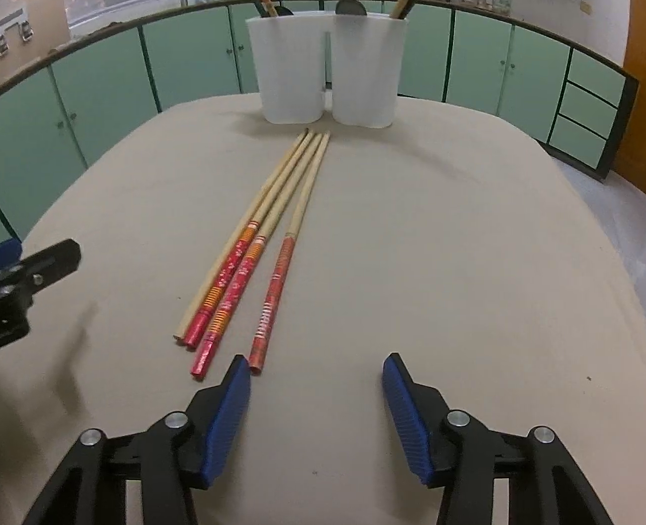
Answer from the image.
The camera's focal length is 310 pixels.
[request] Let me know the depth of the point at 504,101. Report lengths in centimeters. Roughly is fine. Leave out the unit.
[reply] 145
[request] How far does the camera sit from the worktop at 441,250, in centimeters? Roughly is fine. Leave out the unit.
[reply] 17
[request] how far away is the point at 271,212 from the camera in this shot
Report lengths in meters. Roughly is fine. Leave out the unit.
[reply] 0.19
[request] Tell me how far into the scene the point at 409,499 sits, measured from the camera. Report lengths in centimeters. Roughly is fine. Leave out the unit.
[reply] 8
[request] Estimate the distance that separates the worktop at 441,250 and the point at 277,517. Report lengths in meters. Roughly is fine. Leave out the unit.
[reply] 0.16
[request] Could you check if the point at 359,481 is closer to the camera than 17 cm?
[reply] Yes
